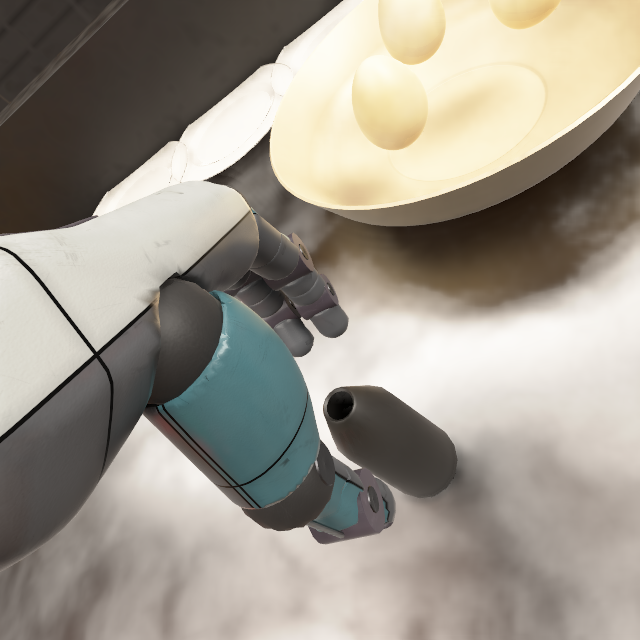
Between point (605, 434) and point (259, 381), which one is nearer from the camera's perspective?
point (259, 381)

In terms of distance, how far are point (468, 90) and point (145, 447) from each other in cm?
51.6

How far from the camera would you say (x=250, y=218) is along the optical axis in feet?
0.487

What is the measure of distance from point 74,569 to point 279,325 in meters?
0.386

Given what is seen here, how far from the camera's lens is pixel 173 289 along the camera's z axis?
0.316 ft

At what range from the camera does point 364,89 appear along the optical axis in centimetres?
32.9

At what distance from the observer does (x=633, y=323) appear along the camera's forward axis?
0.274m

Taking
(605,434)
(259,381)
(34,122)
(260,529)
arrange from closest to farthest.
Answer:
(259,381) → (605,434) → (260,529) → (34,122)

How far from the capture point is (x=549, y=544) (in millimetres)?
243

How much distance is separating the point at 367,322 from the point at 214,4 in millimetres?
607

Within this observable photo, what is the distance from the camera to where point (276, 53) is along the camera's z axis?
2.423 feet

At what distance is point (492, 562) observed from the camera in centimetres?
25.3

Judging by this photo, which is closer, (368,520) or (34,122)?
(368,520)

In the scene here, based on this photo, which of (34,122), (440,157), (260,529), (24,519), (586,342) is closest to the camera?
(24,519)

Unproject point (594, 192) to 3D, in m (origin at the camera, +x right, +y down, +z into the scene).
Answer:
(0.212, -0.099, 0.331)

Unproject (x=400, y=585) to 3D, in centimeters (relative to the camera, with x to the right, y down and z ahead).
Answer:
(5.1, 17.0, 27.3)

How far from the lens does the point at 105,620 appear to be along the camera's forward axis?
0.382m

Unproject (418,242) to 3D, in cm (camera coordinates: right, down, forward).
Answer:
(9.2, -7.2, 40.0)

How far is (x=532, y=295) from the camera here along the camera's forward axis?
318 millimetres

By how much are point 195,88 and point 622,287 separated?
736 mm

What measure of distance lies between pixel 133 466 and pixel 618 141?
1.786 ft

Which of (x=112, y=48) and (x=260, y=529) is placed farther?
(x=112, y=48)

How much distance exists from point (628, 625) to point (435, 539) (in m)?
0.101
